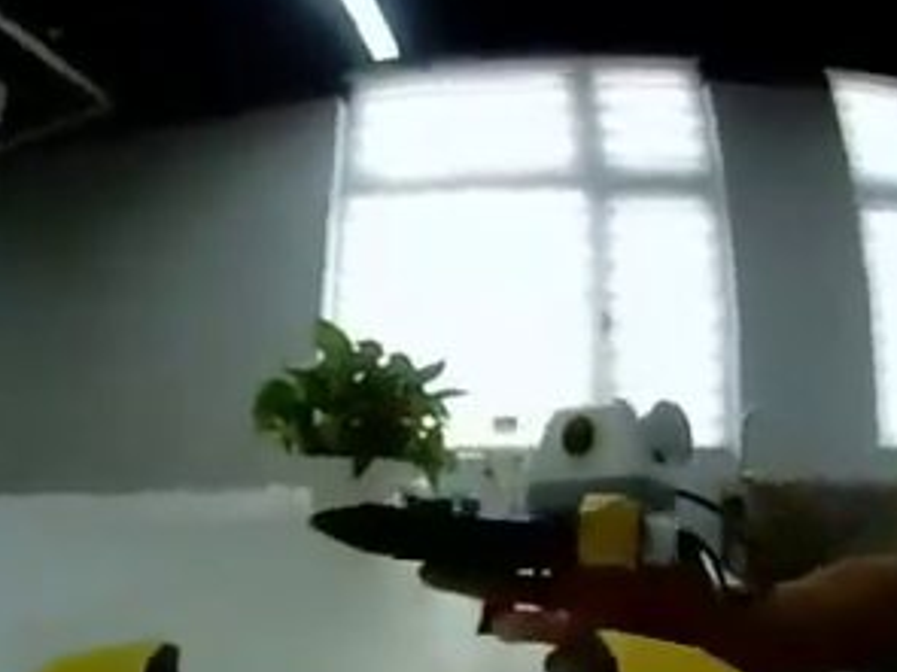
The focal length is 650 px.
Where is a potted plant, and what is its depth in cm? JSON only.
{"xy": [366, 415], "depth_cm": 112.9}
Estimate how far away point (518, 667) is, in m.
0.40
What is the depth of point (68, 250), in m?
3.32
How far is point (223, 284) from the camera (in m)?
2.97
